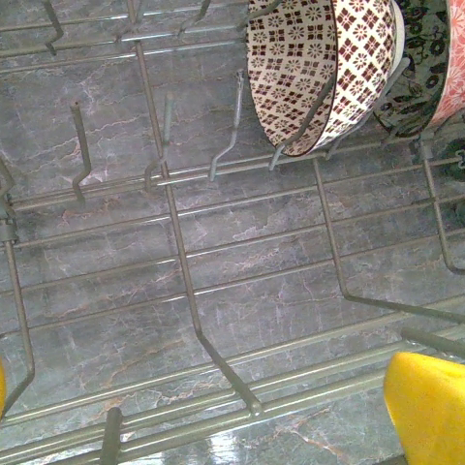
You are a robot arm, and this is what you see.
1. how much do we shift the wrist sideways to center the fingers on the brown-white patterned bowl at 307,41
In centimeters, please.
8 cm right
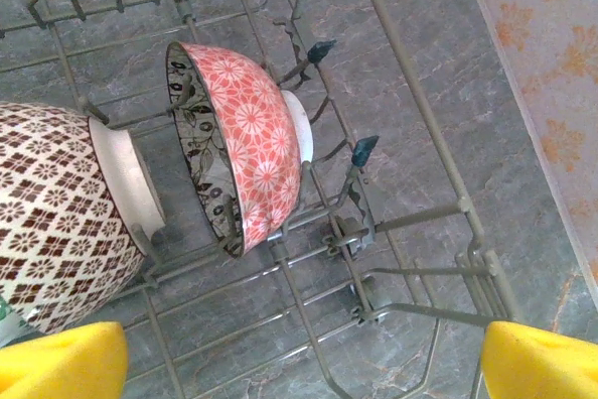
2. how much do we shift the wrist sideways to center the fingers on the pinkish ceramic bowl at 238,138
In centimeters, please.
3 cm left
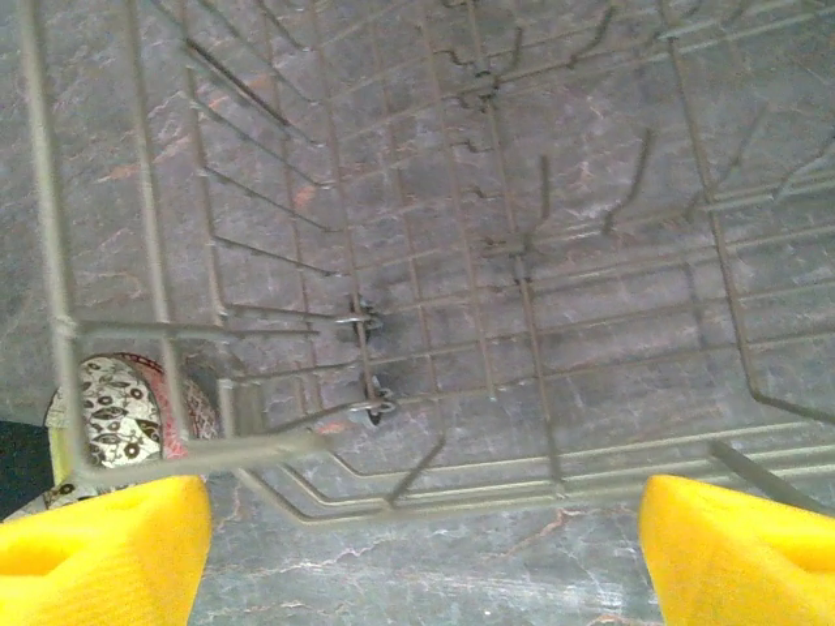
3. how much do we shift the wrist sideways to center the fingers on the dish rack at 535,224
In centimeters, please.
7 cm right
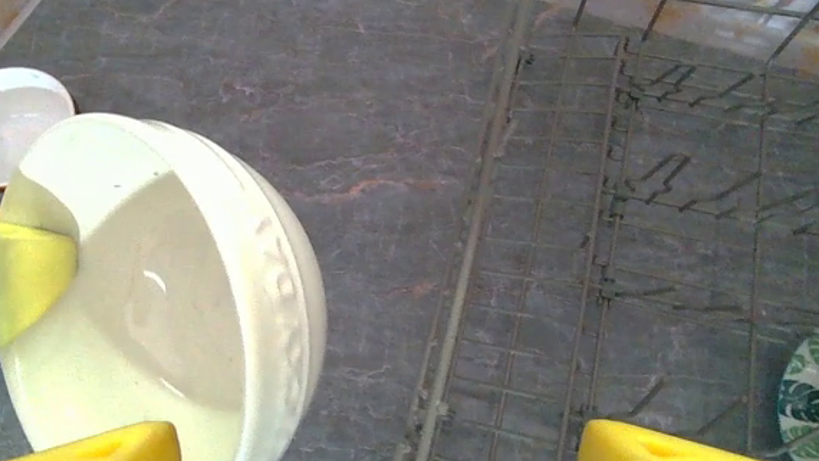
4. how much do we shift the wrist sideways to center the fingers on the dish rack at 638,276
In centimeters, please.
22 cm right
